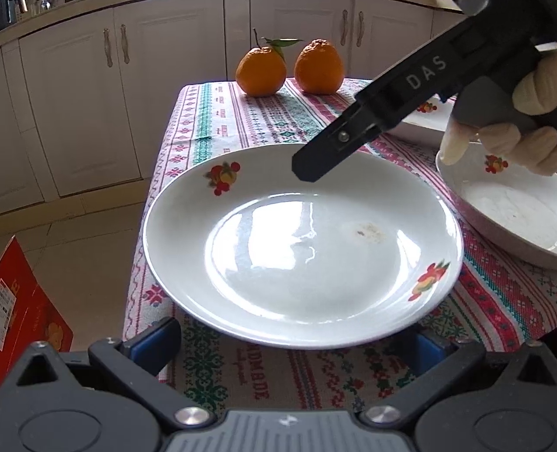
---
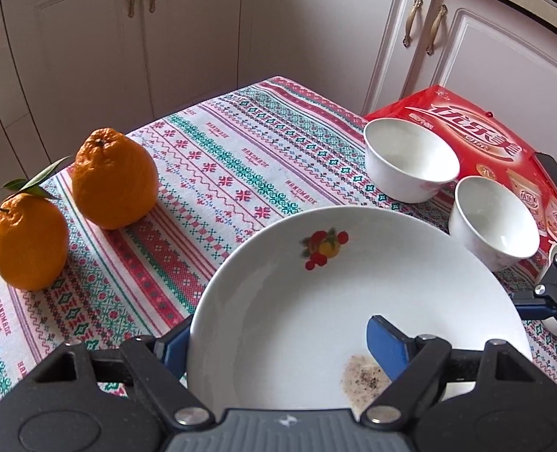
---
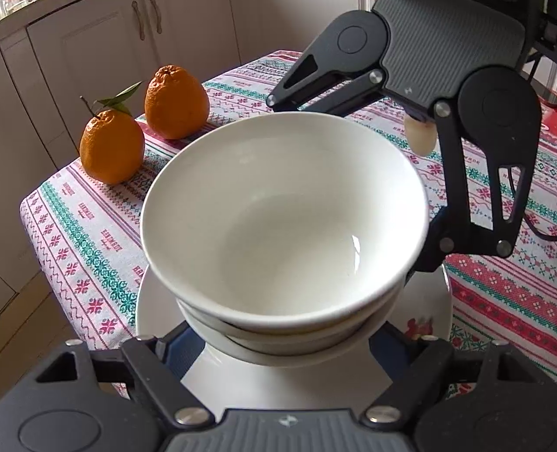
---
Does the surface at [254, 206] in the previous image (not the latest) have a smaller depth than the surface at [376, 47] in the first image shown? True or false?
True.
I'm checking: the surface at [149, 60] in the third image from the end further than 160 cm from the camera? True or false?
False.
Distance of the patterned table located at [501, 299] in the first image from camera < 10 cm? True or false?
False.
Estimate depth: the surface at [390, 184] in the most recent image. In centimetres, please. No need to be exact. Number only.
13
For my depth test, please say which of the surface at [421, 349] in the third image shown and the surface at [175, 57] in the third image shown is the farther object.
surface at [175, 57] in the third image shown
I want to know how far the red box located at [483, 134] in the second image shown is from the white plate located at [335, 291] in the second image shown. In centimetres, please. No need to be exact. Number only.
53
